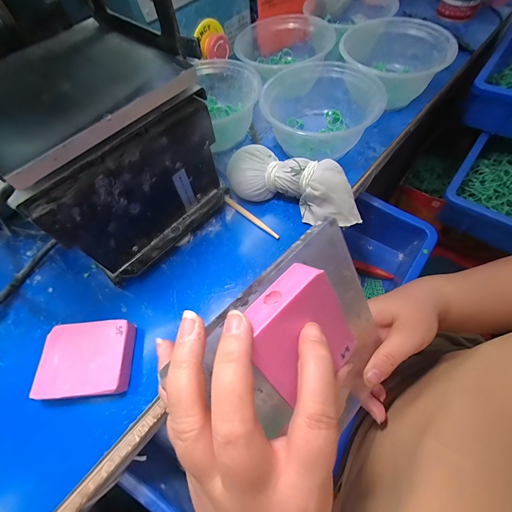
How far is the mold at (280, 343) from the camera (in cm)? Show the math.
Edge pixels: (254, 365), (337, 295)
Physical span ≈ 6.1 cm
Span in pixels = √((337 - 254)² + (365 - 295)²) = 109 px
Focal length ≈ 260 px
Distance = focal length × physical span / span in pixels = 260 × 6.1 / 109 = 14.6 cm
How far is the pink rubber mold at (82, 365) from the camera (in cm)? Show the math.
Edge pixels: (29, 397), (135, 326)
Physical span ≈ 11.0 cm
Span in pixels = √((135 - 29)² + (397 - 326)²) = 128 px
Distance = focal length × physical span / span in pixels = 260 × 11.0 / 128 = 22.3 cm
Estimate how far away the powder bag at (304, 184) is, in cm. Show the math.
Edge pixels: (226, 173), (353, 198)
Physical span ≈ 13.9 cm
Span in pixels = √((353 - 226)² + (198 - 173)²) = 129 px
Distance = focal length × physical span / span in pixels = 260 × 13.9 / 129 = 28.0 cm
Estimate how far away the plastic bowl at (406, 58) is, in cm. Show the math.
Edge pixels: (385, 108), (458, 47)
Physical span ≈ 12.7 cm
Span in pixels = √((458 - 385)² + (108 - 47)²) = 95 px
Distance = focal length × physical span / span in pixels = 260 × 12.7 / 95 = 34.8 cm
